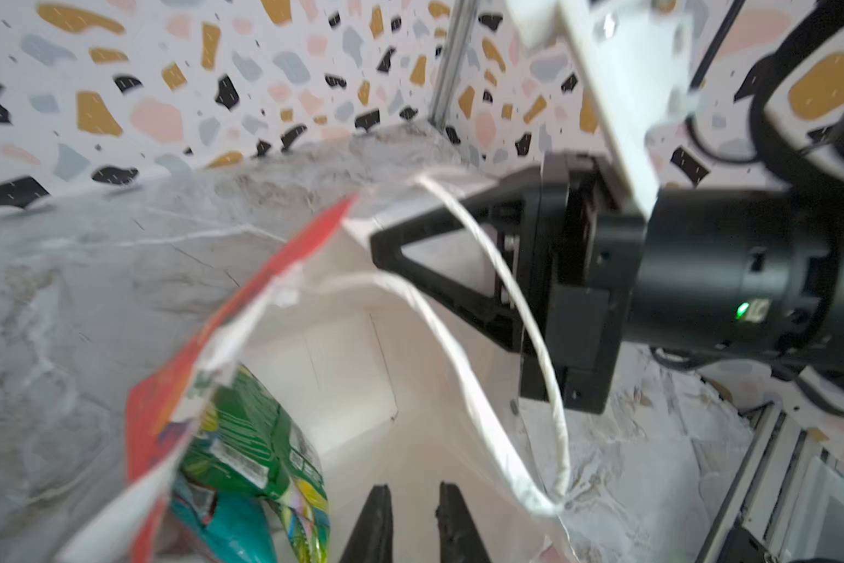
Operator: how far till the fingertips are even with the green packet at 251,442
Robot: Looking down the gripper's axis, the fingertips are behind the green packet at 251,442 by 11.8 centimeters.
Operator: quick check: the green packet at 251,442 left or right of the tool tip
Robot: Relative to the gripper, the green packet at 251,442 is on the left.
